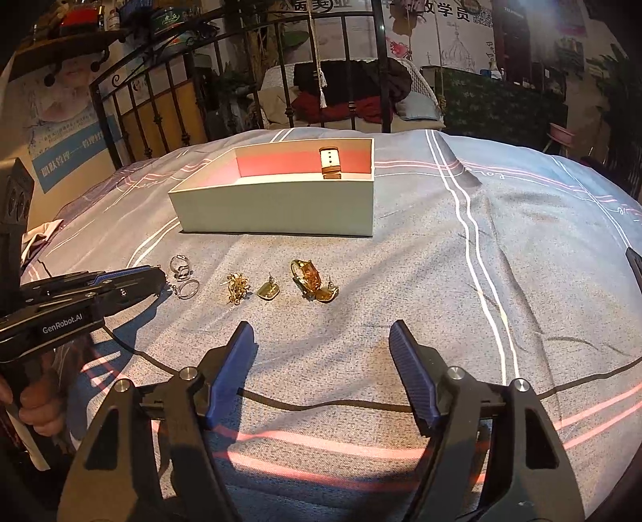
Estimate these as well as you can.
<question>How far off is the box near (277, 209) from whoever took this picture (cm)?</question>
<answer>19.7 centimetres</answer>
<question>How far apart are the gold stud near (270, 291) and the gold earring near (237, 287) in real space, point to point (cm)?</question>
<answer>2.2 centimetres</answer>
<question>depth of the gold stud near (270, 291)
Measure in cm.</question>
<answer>15.7 centimetres</answer>
